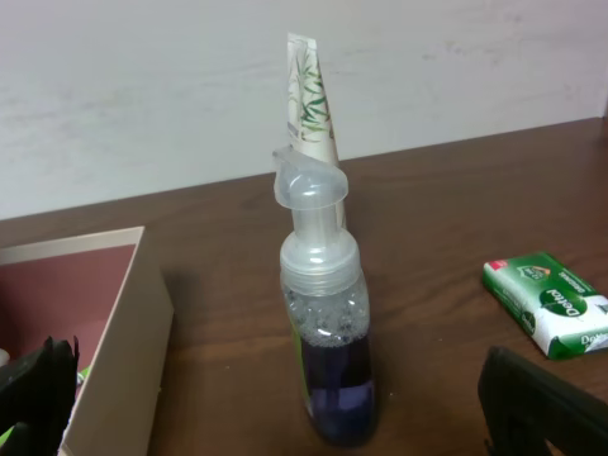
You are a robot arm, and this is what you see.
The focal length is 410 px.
> Suppose the green packet located at <574, 322> slid a tiny bit left within the picture. Would its on-screen distance from the bottle located at <321, 267> grow?
No
> Moving the box located at <61, 289> away from the photo's centre by pushing: which side is the pusher on, right or left?
Right
> Moving the center of a region of interest from the green packet located at <574, 322> over to the bottle located at <321, 267>, is the horizontal move to the right or left?
Left
> If arms enter from the left and right edges of the photo and the nearer arm always does the grasp, should the right arm take the box located at <61, 289>?
No
